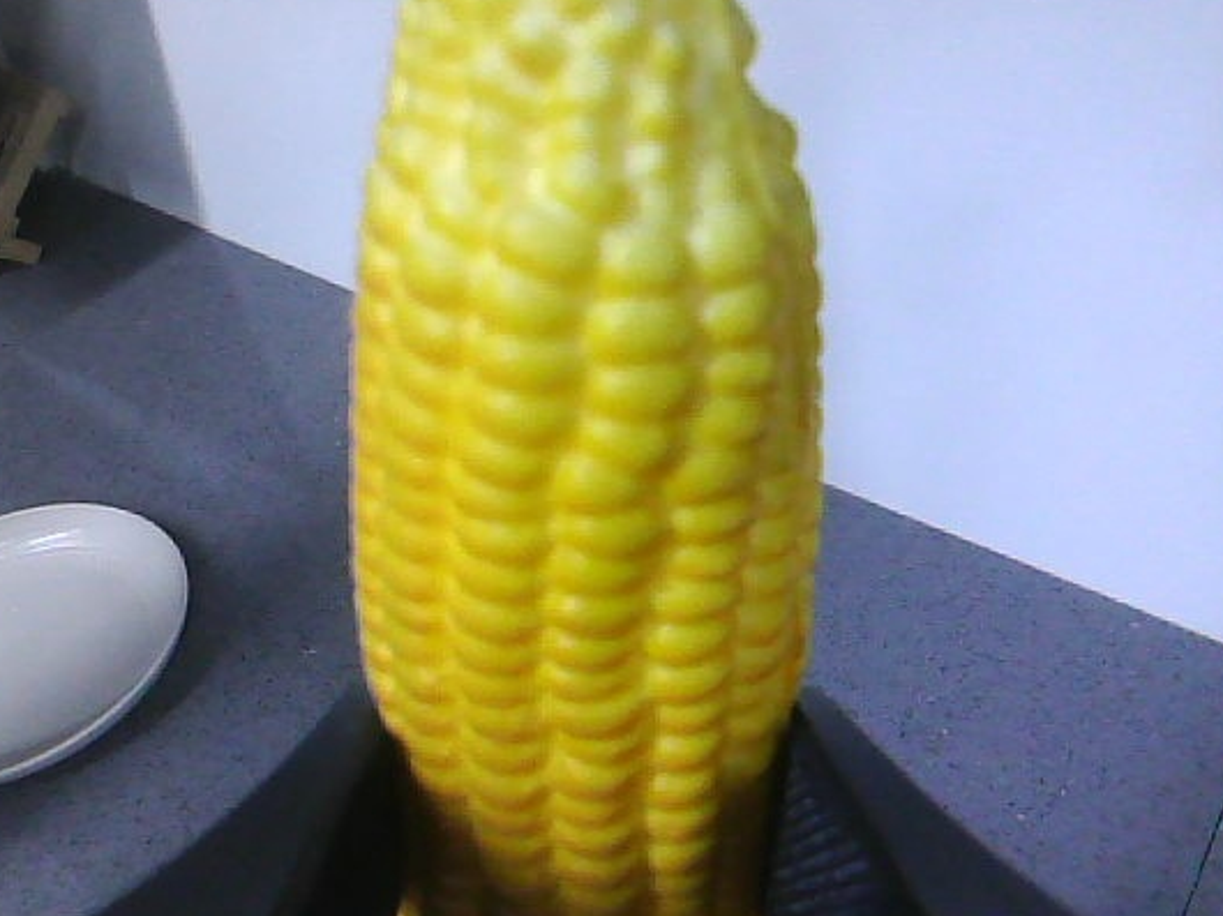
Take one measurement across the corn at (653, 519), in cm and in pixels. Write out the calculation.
Physical span: about 3.8 cm
Edges: (354, 519), (815, 519)
Apparent span = 815 - 354 = 461 px
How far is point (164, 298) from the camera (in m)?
0.924
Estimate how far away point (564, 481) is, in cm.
8.0
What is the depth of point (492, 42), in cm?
7.2
